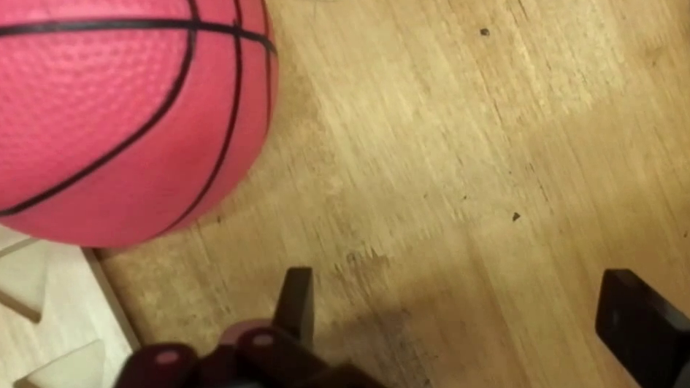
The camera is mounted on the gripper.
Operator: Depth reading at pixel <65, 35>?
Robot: approximately 0.128 meters
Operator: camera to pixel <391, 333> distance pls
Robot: approximately 0.250 meters
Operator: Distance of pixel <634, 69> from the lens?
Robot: approximately 0.273 meters
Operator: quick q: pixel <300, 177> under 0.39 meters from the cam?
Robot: yes
